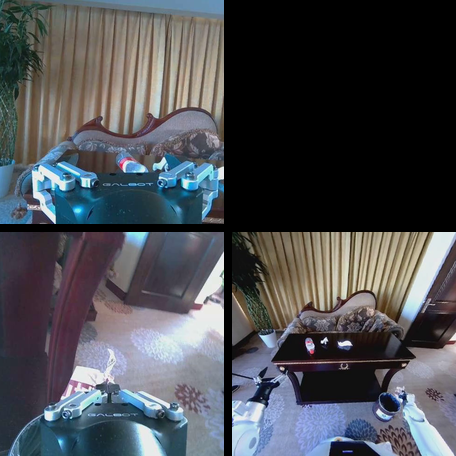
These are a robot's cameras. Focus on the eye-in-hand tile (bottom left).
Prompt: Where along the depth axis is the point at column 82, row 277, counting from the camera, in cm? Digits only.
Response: 33

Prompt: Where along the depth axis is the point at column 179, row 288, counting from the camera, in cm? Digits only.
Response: 203

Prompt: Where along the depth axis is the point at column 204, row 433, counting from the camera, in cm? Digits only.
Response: 90

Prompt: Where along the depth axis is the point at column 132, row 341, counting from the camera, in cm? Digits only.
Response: 137

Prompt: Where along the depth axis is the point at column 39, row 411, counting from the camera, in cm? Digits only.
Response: 66

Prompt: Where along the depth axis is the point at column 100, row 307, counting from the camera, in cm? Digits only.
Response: 168

